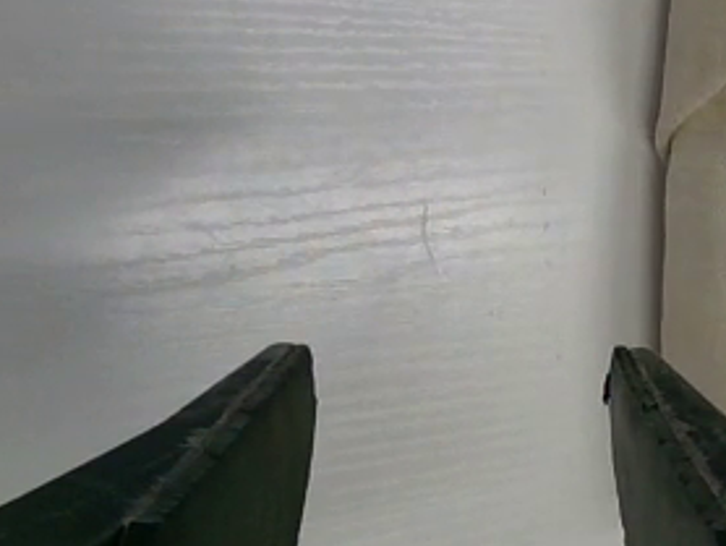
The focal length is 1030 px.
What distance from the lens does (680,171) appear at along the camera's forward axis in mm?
236

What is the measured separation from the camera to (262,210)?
202mm

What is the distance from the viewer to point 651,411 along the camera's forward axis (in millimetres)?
109

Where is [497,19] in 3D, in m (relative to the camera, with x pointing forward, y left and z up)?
(0.211, -0.028, 0.053)

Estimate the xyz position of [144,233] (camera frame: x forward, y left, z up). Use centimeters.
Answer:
(19.3, 3.9, 0.7)

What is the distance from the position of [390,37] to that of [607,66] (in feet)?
0.184

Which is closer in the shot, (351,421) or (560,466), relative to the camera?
(351,421)

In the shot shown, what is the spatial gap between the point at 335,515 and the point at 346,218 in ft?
0.228

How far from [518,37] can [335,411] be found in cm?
8.9

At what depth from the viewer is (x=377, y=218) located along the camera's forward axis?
21.3 cm

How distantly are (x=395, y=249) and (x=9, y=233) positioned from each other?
2.98 inches

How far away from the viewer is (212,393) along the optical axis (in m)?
0.125

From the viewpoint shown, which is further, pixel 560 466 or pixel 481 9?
pixel 560 466

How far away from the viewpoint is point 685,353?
24.9cm

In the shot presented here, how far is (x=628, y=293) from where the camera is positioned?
0.253 m

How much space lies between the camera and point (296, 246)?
0.680ft

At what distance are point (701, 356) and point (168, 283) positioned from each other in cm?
13.0

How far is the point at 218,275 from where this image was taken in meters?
0.202

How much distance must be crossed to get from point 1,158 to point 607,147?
0.428 feet

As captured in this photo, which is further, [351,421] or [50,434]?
[351,421]

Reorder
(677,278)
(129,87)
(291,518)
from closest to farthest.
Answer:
(291,518) → (129,87) → (677,278)

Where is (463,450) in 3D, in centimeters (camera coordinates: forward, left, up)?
(24.4, -2.4, -4.2)

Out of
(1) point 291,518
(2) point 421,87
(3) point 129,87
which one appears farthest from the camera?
(2) point 421,87
